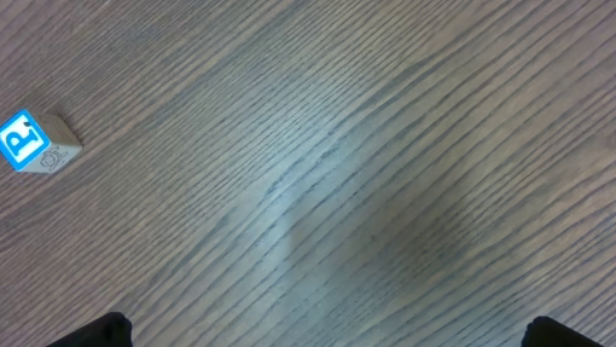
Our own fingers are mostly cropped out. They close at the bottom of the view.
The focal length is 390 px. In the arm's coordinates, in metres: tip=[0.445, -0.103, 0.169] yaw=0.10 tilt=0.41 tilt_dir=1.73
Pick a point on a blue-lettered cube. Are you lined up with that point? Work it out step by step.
Blue-lettered cube: at (28, 142)
Spot straight below the gripper: (345, 238)
Offset right in the image: about -0.203 m
Offset up in the image: about 0.063 m
Image right, in the arm's axes = (cos(yaw), sin(yaw)) = (cos(0.10), sin(0.10)) = (0.995, 0.100)
Image up, in the arm's axes = (-sin(yaw), cos(yaw)) = (-0.100, 0.995)
Move = offset right * image right + offset up * image up = -0.203 * (0.995, 0.100) + 0.063 * (-0.100, 0.995) = (-0.208, 0.042) m
Goal = tip + move = (0.445, -0.103) + (-0.208, 0.042) = (0.237, -0.061) m
Distance to move = sqrt((-0.208)^2 + 0.042^2) = 0.212 m
Lined up (within 0.02 m)? 0.212 >= 0.02, so no
